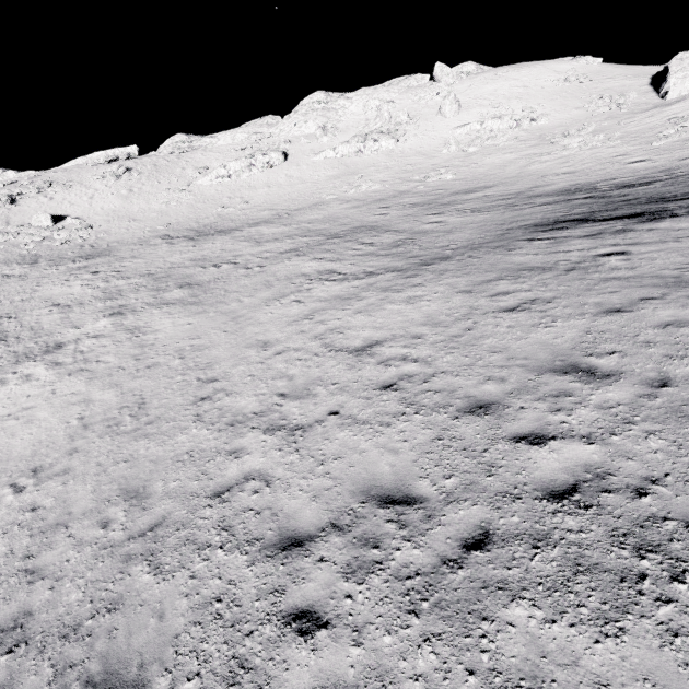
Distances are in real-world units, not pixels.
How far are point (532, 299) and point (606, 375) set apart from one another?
3770 mm

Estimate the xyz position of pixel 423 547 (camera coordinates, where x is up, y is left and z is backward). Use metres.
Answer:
(-2.72, -1.06, -4.69)

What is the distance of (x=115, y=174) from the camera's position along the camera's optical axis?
47592mm

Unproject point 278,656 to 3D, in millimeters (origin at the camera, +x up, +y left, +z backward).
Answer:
(-3719, 788, -4165)

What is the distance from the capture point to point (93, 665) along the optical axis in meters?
4.82

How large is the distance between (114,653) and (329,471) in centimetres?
388

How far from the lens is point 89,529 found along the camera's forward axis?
23.9ft

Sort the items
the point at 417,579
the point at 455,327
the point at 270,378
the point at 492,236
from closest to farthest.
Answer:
1. the point at 417,579
2. the point at 455,327
3. the point at 270,378
4. the point at 492,236

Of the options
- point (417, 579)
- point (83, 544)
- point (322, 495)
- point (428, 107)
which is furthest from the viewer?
point (428, 107)

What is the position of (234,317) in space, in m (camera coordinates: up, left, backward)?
(1.18, 4.84, -15.41)

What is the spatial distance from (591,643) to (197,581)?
516cm

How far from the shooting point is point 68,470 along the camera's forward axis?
9296 millimetres

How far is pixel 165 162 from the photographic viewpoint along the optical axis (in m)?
51.9

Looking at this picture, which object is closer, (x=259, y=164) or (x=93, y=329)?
(x=93, y=329)

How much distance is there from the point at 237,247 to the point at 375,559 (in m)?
25.3

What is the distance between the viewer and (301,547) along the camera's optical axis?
5337mm

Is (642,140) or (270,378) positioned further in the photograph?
(642,140)

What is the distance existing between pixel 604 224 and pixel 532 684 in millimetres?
15698

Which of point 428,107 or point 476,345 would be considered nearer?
point 476,345

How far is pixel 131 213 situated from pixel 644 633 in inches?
1994

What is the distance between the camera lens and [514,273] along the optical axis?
11440mm

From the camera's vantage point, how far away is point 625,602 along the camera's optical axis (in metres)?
3.50

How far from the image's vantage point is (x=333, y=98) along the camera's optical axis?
5966 cm
